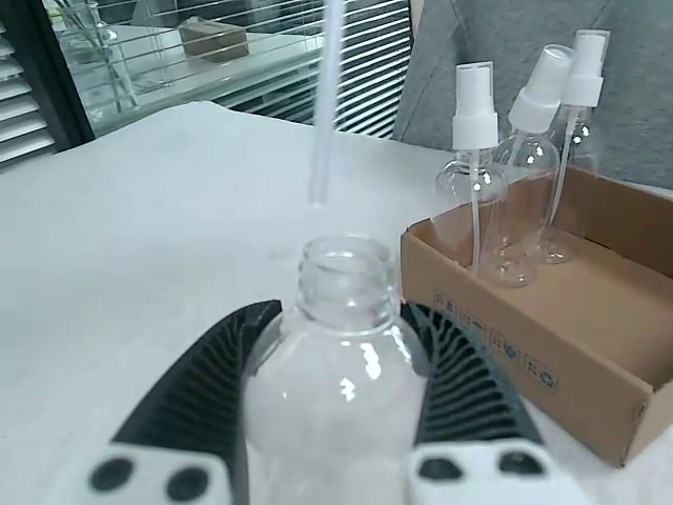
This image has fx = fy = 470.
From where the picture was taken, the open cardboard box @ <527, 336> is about 22.9 centimetres away.
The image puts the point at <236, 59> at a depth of 93.3 centimetres.
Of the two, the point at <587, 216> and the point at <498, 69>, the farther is the point at <498, 69>.
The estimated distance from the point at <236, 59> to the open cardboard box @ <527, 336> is 87.3 centimetres.
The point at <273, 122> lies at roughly 68.7 centimetres from the camera.
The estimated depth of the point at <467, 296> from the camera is 25.9 centimetres.
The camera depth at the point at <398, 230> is 40.8 centimetres.
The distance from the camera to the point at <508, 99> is 44.1 centimetres.
